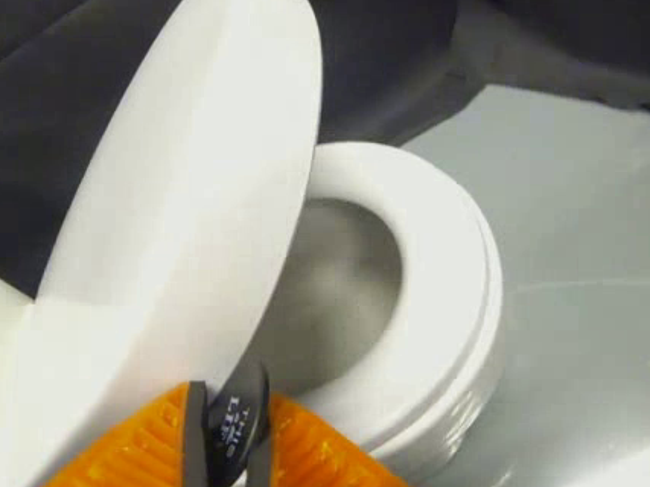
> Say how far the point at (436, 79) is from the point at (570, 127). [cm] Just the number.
34.7
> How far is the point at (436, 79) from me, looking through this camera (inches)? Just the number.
35.7
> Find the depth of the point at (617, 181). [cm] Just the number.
54.1
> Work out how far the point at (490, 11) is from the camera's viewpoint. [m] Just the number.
0.833
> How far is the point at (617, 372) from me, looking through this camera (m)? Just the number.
0.395
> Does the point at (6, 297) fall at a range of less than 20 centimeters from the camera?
Nope
